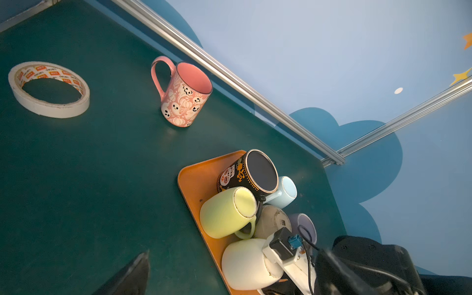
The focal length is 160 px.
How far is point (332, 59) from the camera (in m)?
0.55
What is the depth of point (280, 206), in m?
0.42
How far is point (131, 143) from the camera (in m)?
0.33
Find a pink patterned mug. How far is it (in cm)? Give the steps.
Pixel: (184, 94)
Edge pixels: (161, 110), (190, 64)
Apparent size = √((190 − 161)² + (110 − 64)²) = 54 px
True size ≈ 12.2 cm
Distance = focal length × true size / apparent size = 160 × 12.2 / 54 = 36.1 cm
